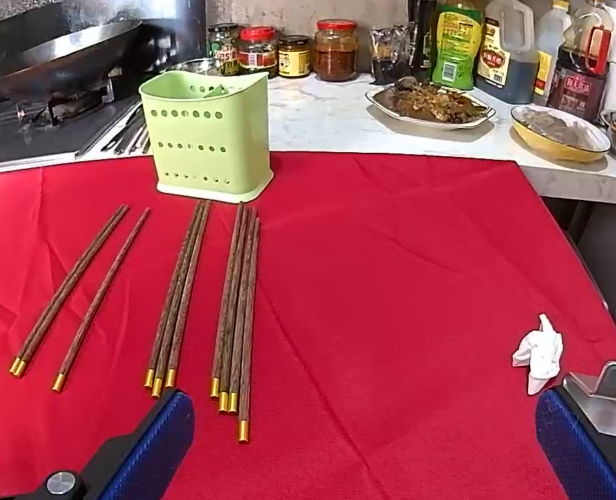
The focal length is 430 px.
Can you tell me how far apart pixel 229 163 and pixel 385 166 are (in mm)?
207

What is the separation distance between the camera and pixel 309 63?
903 millimetres

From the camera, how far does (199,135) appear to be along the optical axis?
0.452 metres

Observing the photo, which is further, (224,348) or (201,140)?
(201,140)

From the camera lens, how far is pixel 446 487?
0.235 metres

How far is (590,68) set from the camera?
2.056ft

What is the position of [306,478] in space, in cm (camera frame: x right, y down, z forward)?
(-0.4, 14.6, 24.8)

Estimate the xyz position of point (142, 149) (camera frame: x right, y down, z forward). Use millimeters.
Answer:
(-266, -161, 630)

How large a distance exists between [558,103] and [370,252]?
0.589 m

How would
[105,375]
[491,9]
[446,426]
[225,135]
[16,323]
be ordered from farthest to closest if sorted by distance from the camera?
[491,9] > [225,135] > [16,323] > [105,375] > [446,426]

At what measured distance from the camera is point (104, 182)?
546mm

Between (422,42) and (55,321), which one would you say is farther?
(422,42)

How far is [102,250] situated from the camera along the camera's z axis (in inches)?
17.07

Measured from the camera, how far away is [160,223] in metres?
0.466

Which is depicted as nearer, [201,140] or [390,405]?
[390,405]

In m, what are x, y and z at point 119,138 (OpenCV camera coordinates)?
(-0.328, -0.192, 0.668)

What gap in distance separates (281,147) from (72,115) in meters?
0.482

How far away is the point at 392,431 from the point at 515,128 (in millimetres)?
567

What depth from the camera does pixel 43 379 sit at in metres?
0.303

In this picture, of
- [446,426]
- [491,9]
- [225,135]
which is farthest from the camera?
[491,9]

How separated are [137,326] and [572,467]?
13.62 inches

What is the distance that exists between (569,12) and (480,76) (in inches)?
10.45

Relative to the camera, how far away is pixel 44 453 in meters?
0.252
